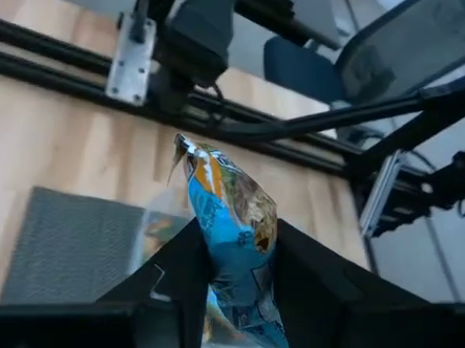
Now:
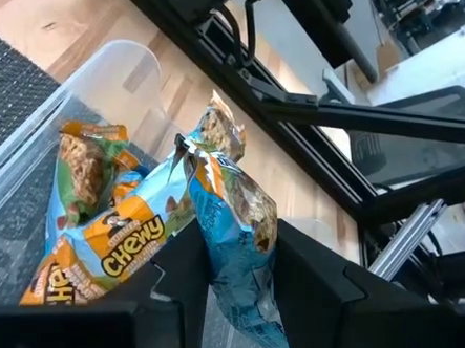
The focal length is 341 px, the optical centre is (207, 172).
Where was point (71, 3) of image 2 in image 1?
[107, 147]
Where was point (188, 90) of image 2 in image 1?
hidden
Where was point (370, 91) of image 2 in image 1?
out of view
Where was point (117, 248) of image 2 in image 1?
hidden
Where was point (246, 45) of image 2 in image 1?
[216, 95]
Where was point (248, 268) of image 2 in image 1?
moved
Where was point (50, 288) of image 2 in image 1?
hidden
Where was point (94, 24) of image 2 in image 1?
[123, 149]
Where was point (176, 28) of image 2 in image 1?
[169, 119]
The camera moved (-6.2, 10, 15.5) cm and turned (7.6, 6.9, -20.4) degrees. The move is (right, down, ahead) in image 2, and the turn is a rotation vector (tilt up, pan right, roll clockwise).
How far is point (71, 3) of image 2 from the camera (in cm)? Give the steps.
In image 1: (107, 147)
Lens distortion: small
Without the rotation = (107, 147) rotated by (-7.6, -6.9, 20.4) degrees = (70, 149)
Shift in y = 149 - 3 = 146 px
Pixels from centre = 149 - 172 = -23 px
Depth = (focal length * move down - pixels from centre * move ahead) / shift = (341 * 10 - (-23) * 15.5) / 146 = (3410 - (-356.5)) / 146 = 3766.5 / 146 = 25.8 cm
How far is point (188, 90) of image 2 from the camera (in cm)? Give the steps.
In image 1: hidden, so can't triangulate
Depth ≈ 32.1 cm
